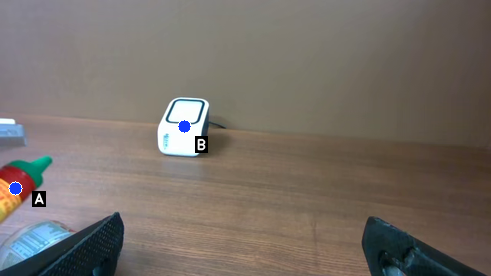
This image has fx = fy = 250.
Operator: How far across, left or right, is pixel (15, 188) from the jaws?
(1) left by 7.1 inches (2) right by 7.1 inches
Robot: (1) left by 7.1 inches
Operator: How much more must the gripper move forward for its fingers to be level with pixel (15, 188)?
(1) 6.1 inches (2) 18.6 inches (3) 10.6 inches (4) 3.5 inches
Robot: (4) 3.5 inches
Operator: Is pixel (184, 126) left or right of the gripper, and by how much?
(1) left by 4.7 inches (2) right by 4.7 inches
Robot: (1) left by 4.7 inches
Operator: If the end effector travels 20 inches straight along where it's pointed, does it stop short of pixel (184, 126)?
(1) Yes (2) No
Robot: (2) No
